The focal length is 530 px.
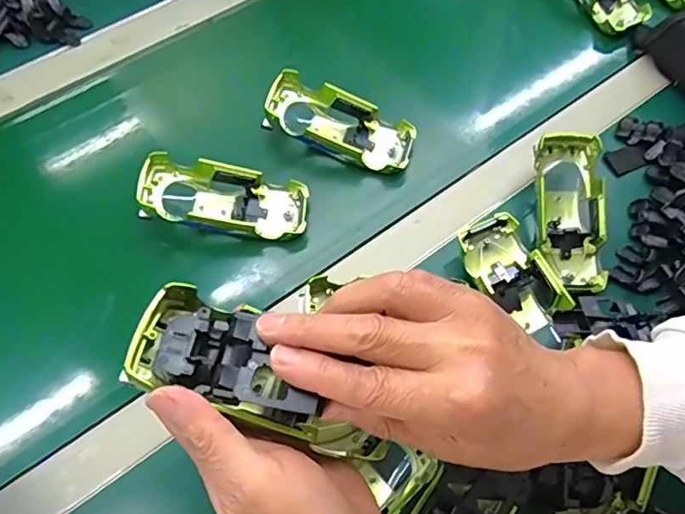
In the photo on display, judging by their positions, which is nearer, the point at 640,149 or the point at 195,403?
the point at 195,403

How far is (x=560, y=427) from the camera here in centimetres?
23.5

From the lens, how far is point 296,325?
237 millimetres

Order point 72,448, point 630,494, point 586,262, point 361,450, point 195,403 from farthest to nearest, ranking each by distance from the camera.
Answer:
1. point 586,262
2. point 72,448
3. point 630,494
4. point 361,450
5. point 195,403

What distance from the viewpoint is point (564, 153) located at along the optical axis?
1.490 feet

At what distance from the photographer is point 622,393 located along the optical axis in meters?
0.253

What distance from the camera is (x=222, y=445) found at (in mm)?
226

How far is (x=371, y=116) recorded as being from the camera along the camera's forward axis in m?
0.499

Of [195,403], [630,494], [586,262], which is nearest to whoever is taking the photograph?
[195,403]

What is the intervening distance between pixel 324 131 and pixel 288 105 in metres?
0.040

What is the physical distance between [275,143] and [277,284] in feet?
0.487

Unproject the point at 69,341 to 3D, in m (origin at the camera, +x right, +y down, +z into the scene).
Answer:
(-0.214, 0.067, 0.430)

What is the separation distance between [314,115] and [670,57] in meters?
0.350

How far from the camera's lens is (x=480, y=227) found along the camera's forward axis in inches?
16.52

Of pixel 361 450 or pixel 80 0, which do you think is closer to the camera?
pixel 361 450

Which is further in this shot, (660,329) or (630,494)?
(630,494)

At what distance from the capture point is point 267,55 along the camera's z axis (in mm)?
576

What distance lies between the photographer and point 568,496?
31.4cm

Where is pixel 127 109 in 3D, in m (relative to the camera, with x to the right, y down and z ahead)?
(-0.204, -0.140, 0.530)

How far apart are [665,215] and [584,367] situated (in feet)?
0.820

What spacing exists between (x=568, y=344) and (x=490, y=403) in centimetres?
21.0

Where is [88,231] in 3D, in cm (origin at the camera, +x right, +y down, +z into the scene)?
(-21.8, -2.1, 47.5)

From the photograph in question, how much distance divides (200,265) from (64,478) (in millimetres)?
190
